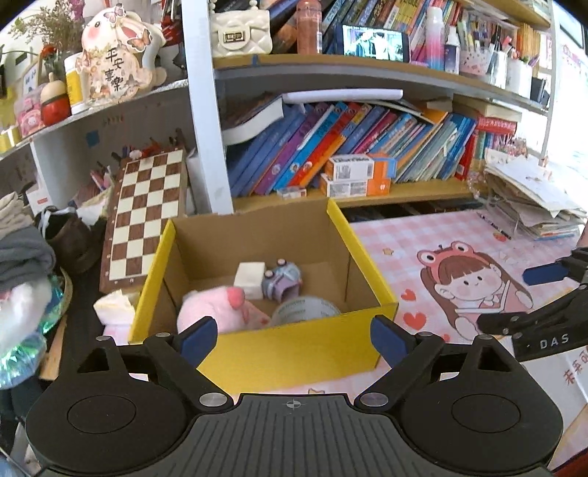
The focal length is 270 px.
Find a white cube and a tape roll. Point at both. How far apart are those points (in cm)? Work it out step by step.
White cube: at (250, 275), depth ≈ 39.0 cm
Tape roll: at (305, 312), depth ≈ 34.2 cm
Gap in the image plane ≈ 8.8 cm
Depth gap = 39.0 − 34.2 = 4.8 cm
Straight-line distance = √(gap in the image plane² + depth gap²) = √(8.8² + 4.8²) = 10.0 cm
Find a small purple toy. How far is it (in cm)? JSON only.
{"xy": [281, 283], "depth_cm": 36.7}
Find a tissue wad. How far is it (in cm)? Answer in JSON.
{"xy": [114, 308], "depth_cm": 33.6}
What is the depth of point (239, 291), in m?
0.264
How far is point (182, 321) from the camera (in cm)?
24.4
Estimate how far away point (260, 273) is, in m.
0.392
